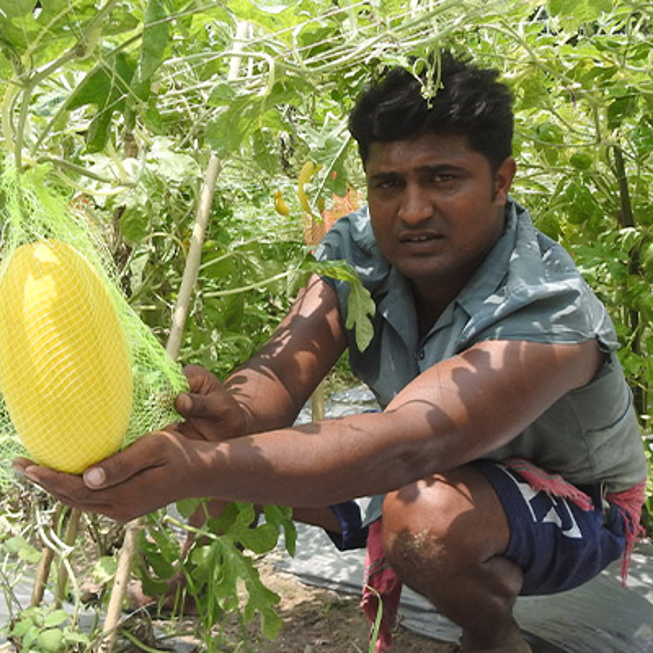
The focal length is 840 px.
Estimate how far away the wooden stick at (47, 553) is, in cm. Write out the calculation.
Opposite edges: (60, 511), (33, 606)
Real size ~ 22.5 cm
Apparent size = sqrt((60 - 33)**2 + (606 - 511)**2) = 99 px
Depth = focal length * real size / apparent size = 840 * 22.5 / 99 = 190.9 cm
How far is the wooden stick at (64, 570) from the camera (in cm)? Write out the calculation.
Opposite edges: (76, 509), (56, 607)
Real size ~ 21.8 cm
Apparent size = sqrt((76 - 56)**2 + (607 - 509)**2) = 100 px
Depth = focal length * real size / apparent size = 840 * 21.8 / 100 = 183.1 cm
